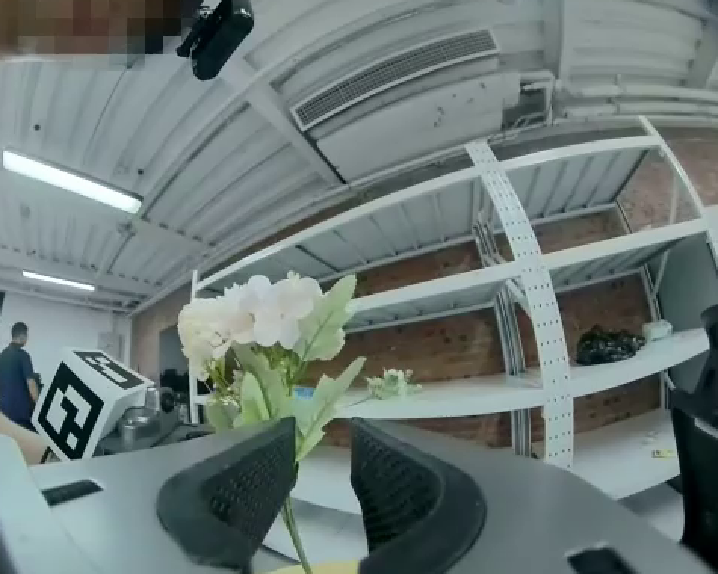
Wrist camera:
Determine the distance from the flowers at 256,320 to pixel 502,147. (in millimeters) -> about 2082 mm
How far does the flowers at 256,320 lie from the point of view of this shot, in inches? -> about 5.2 in
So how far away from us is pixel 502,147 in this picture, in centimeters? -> about 149.1 cm
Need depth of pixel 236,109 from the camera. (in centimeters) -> about 125.6 cm
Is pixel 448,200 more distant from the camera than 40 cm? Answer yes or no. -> yes
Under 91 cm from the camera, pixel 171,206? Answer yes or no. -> no
